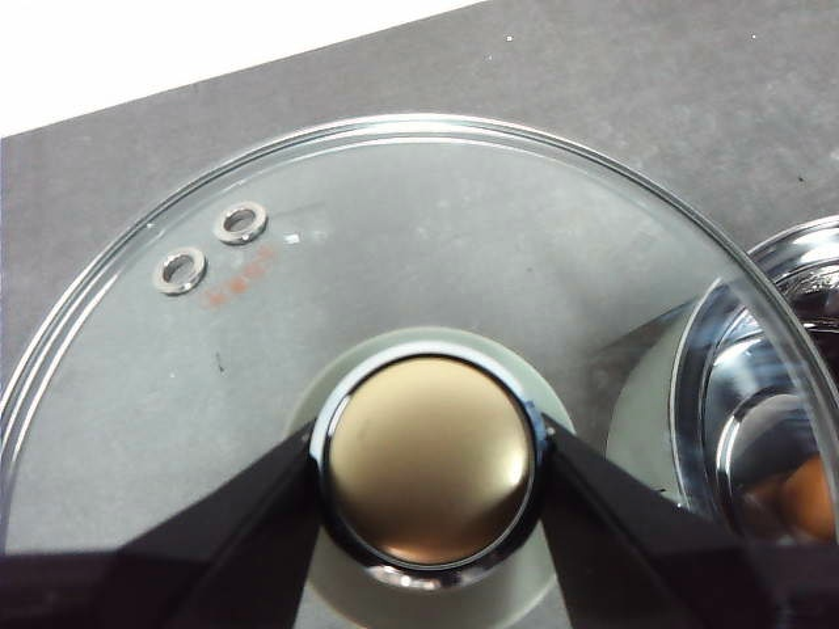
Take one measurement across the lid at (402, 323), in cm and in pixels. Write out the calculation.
Actual span ≈ 21.5 cm
Endpoints: (32, 343), (784, 304)
Apparent span = √((784 − 32)² + (343 − 304)²) = 753 px
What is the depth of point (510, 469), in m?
0.10
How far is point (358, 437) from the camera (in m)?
0.10
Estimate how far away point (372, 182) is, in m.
0.50
